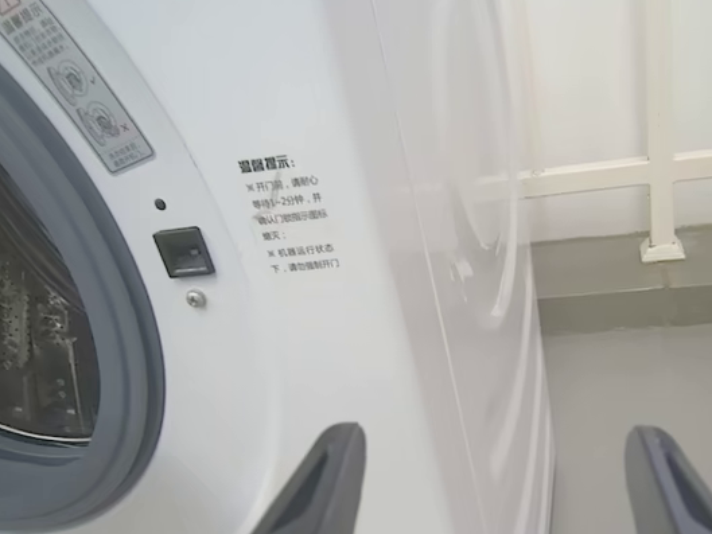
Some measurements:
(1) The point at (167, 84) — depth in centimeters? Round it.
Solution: About 25 centimetres
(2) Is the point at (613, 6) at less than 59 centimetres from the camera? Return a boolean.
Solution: False
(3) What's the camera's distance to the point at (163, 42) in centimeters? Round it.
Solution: About 24 centimetres
